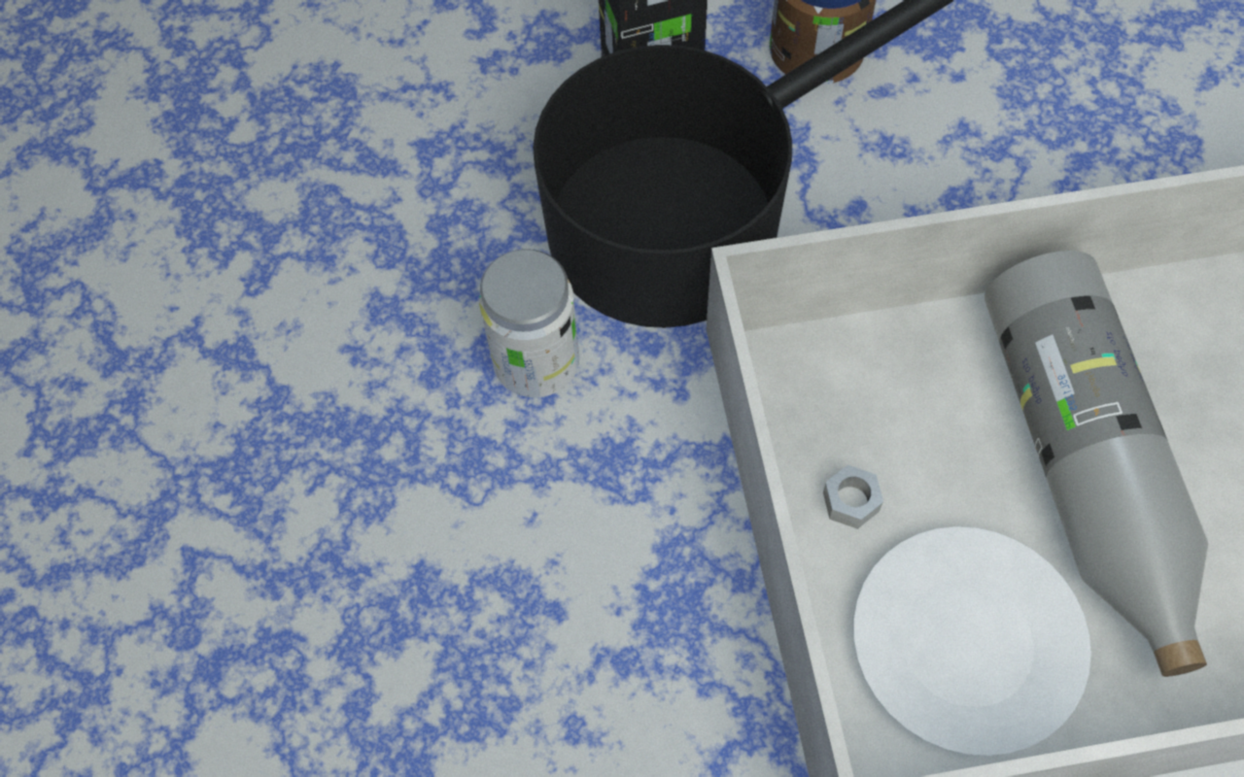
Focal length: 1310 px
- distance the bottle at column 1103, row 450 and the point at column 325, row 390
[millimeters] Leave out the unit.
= 590
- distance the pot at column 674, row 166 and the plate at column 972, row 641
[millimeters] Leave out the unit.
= 470
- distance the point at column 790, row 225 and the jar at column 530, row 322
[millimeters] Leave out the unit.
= 286
